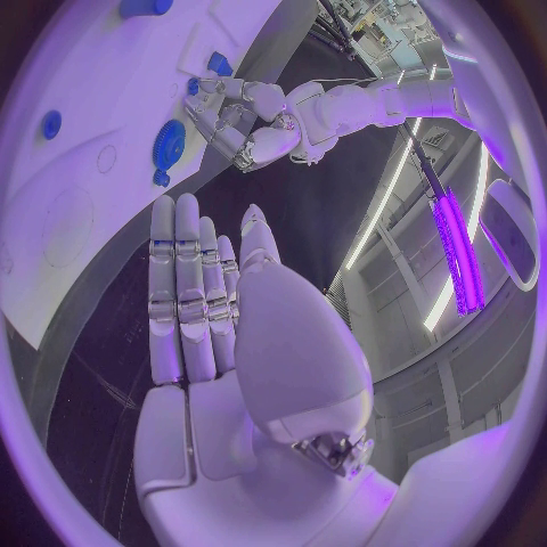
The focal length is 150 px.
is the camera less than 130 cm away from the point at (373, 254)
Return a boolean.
false
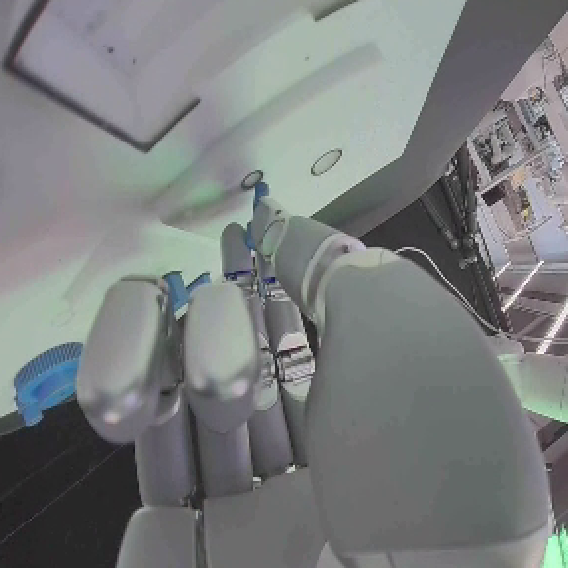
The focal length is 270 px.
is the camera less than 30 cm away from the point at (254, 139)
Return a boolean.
true
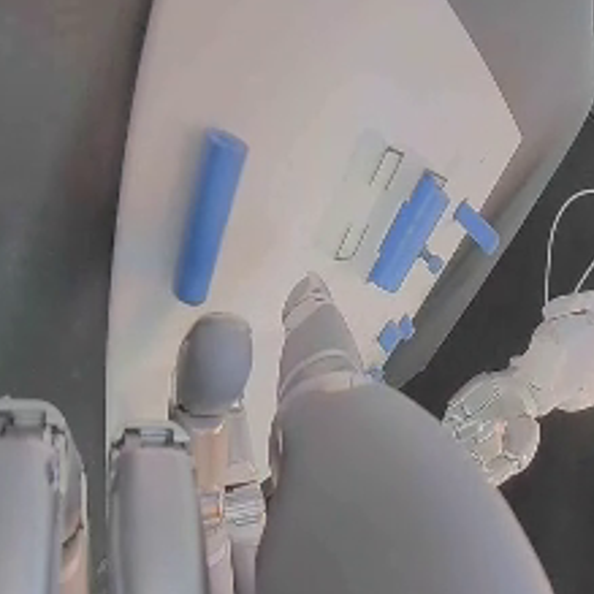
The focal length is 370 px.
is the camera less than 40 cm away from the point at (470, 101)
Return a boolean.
true
